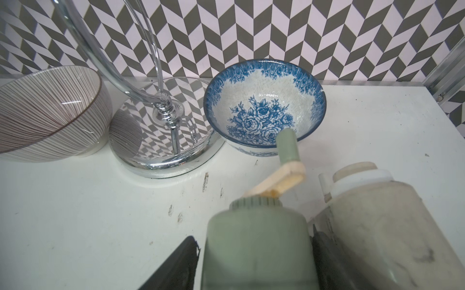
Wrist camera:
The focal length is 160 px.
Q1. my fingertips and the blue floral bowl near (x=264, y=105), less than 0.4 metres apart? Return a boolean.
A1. True

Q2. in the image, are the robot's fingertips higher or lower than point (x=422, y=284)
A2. Higher

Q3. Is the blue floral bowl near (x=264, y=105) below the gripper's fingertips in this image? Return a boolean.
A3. False

